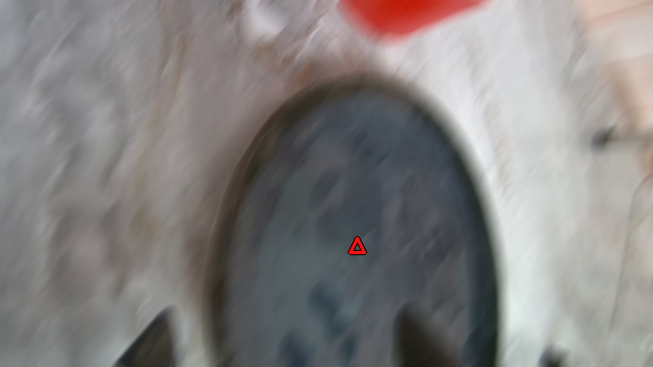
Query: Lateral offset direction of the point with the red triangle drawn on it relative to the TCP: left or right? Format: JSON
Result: {"answer": "right"}
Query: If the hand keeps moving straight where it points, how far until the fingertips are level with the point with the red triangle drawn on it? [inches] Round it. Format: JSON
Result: {"answer_in": 2}
